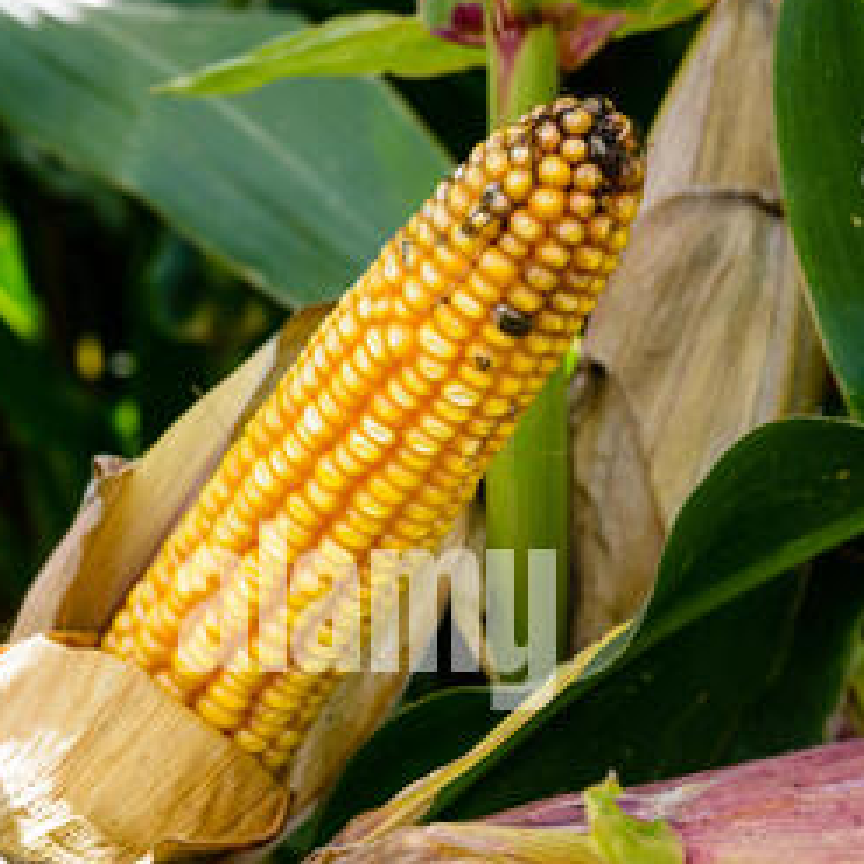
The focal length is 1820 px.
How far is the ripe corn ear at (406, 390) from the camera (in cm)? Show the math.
Opposite edges: (614, 105), (189, 712)
Real span ≈ 24.0 cm
Span in the image = sqrt((614 - 189)^2 + (712 - 105)^2) = 741 px
Distance = focal length * real span / span in the image = 1820 * 24.0 / 741 = 58.9 cm
